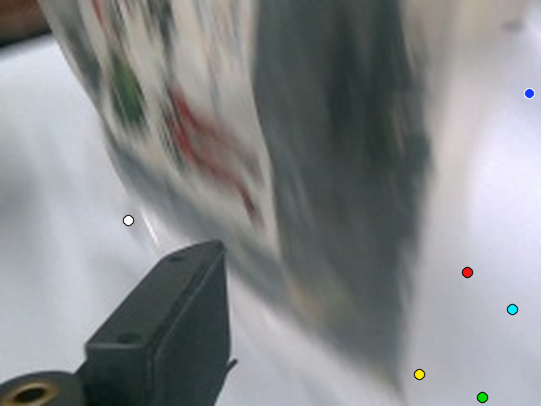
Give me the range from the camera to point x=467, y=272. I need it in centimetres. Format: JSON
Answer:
{"answer_cm": 23.5}
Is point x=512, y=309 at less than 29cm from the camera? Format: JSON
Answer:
{"answer": true}
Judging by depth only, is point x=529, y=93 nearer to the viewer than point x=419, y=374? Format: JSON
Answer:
{"answer": false}
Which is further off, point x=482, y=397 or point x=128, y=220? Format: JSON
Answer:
{"answer": "point x=128, y=220"}
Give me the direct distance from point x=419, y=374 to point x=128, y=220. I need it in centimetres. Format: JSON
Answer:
{"answer_cm": 17.6}
